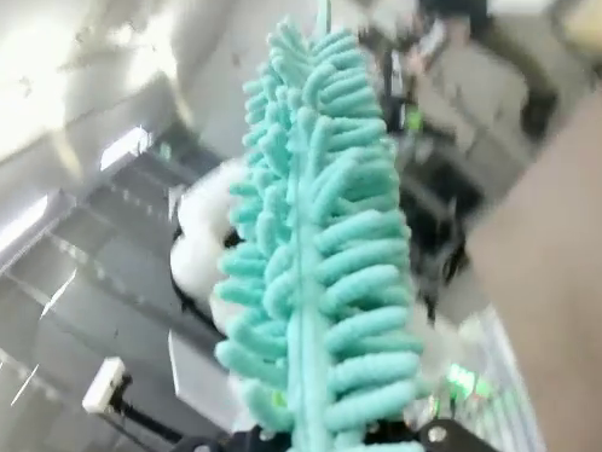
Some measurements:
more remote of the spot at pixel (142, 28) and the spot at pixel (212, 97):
The spot at pixel (212, 97)
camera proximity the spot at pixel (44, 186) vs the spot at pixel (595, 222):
The spot at pixel (595, 222)
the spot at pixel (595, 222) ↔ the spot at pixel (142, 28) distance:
2.99 m
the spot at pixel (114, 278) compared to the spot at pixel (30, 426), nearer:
The spot at pixel (30, 426)
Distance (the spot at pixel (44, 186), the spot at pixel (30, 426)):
1.65 m
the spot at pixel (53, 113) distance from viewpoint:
2.37 m
